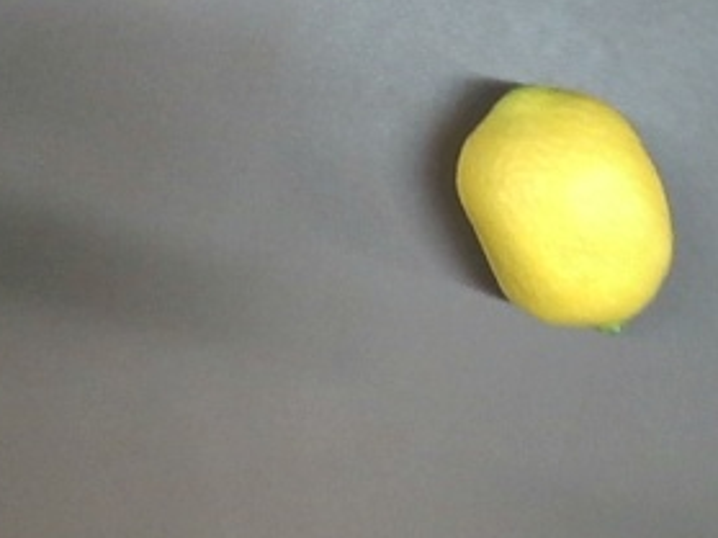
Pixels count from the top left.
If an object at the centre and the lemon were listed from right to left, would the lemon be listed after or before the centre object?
Before.
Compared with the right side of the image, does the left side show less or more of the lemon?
Less.
